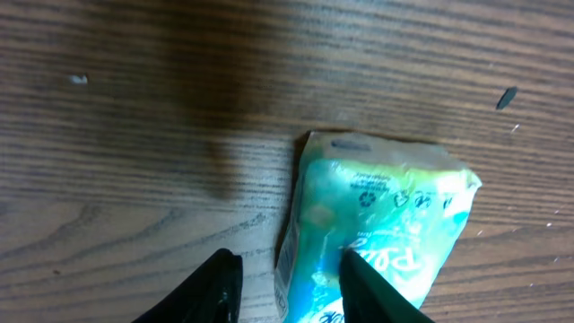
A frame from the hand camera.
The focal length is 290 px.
I need the depth offset of pixel column 218, row 200 relative to pixel column 416, row 184, please. Answer: 2.7 centimeters
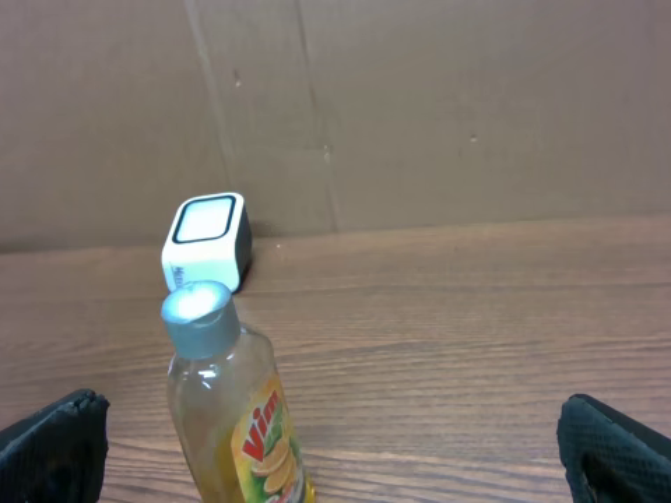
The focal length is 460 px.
I need the depth offset of pixel column 182, row 171 relative to pixel column 436, row 370, please. Answer: 30.5 centimeters
